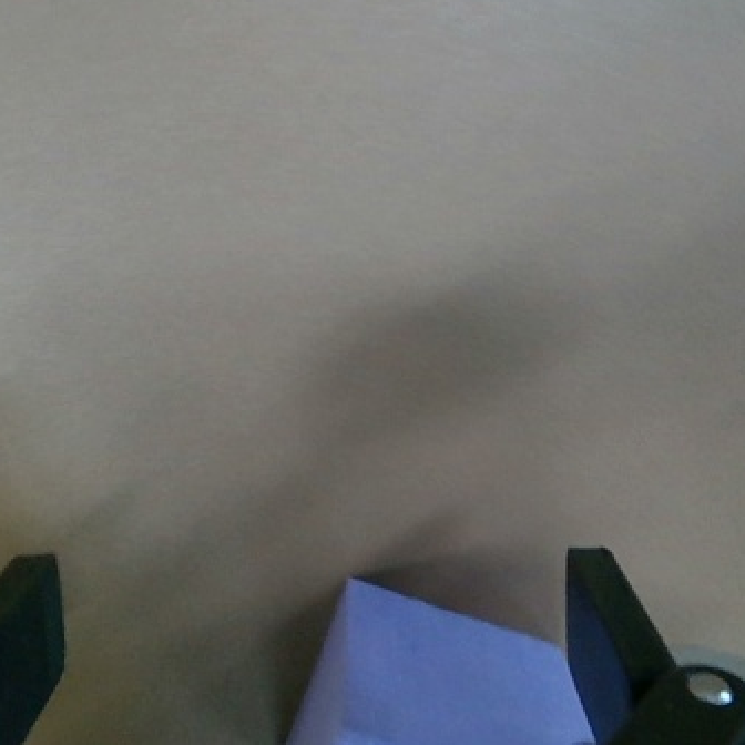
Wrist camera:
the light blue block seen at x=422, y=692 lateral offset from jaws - 2.2 cm to the right.
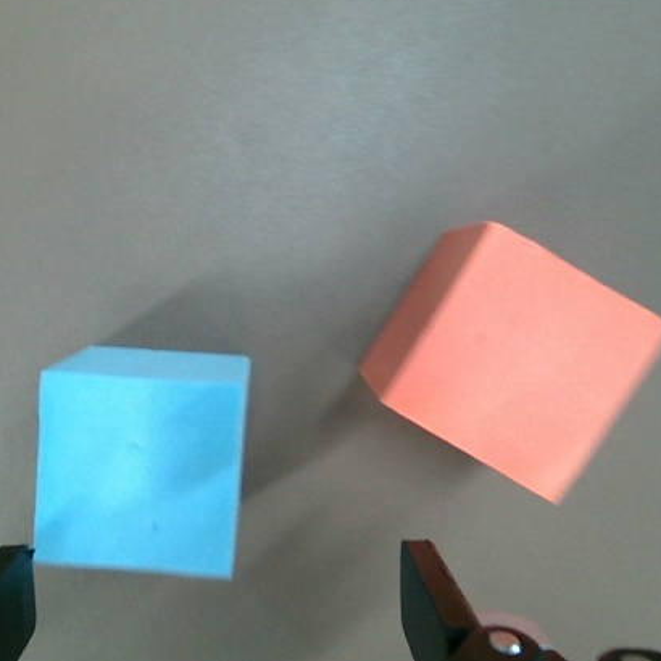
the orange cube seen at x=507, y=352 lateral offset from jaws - 8.3 cm to the right.
